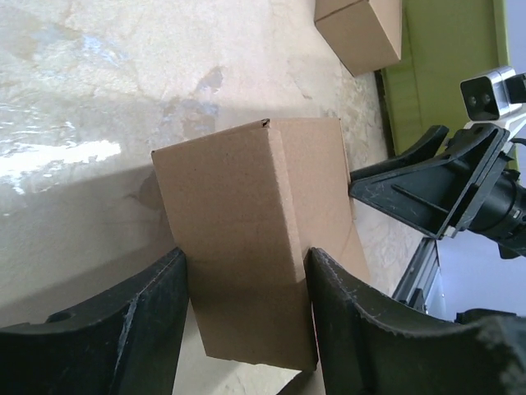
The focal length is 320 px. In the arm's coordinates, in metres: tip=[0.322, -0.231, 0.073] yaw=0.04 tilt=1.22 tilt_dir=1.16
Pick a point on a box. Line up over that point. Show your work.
Box: at (255, 192)
Spot straight below the gripper: (250, 253)
Gap right in the picture ≈ -0.025 m
Gap up in the picture ≈ 0.022 m
Picture right, in the arm's axes = (cos(yaw), sin(yaw)) = (cos(0.04), sin(0.04)) = (0.999, 0.040)
Picture up, in the arm's axes = (-sin(yaw), cos(yaw)) = (-0.040, 0.999)
Move = gap right × picture right + gap up × picture up = -0.025 × (0.999, 0.040) + 0.022 × (-0.040, 0.999) = (-0.026, 0.021) m
New position = tip + move = (0.322, -0.231) + (-0.026, 0.021) = (0.296, -0.210) m
Length of the move = √((-0.026)² + 0.021²) = 0.033 m
Lined up to begin with (within 0.02 m)? 0.033 ≥ 0.02, so no
